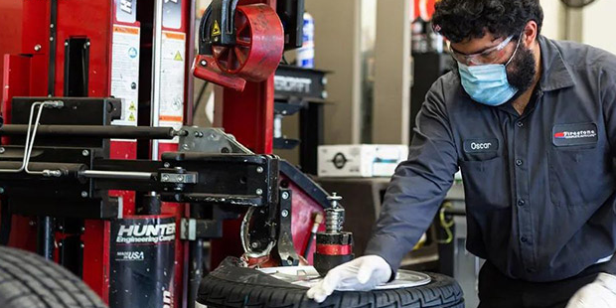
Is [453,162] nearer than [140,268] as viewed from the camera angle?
Yes

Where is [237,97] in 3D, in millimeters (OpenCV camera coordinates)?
(-246, -197, 3106)

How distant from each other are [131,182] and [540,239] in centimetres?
102

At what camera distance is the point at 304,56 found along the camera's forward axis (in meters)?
4.70

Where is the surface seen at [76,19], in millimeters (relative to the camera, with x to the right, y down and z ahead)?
(-670, -389, 2555)

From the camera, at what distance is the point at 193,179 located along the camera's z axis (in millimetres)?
2213

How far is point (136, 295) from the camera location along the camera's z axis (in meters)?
2.56

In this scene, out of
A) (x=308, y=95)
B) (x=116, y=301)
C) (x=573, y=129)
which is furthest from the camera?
(x=308, y=95)

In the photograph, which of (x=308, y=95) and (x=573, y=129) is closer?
(x=573, y=129)

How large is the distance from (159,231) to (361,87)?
2.93m

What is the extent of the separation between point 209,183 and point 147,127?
21 cm

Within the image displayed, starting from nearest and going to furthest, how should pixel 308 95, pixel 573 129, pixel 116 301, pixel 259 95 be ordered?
1. pixel 573 129
2. pixel 116 301
3. pixel 259 95
4. pixel 308 95

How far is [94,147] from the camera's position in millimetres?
2356

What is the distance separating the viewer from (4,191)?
8.12 feet

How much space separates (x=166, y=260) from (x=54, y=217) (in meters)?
0.35

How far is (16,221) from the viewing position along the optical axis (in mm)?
2685

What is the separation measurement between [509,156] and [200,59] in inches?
35.8

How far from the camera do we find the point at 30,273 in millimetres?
1178

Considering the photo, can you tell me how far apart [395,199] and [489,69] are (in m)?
0.35

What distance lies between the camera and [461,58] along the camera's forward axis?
1947 millimetres

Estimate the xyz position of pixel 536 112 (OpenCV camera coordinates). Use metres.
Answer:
(0.51, -0.09, 1.96)

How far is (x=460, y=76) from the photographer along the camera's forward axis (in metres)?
2.00

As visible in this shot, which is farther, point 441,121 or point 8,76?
point 8,76
